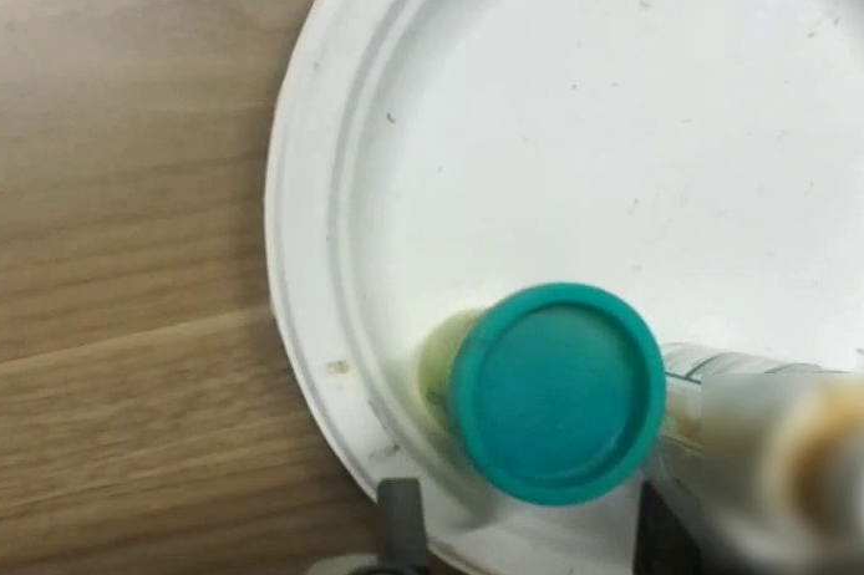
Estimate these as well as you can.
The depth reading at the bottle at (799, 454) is 0.190 m.
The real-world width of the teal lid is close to 0.050 m.
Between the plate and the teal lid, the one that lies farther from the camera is the plate.
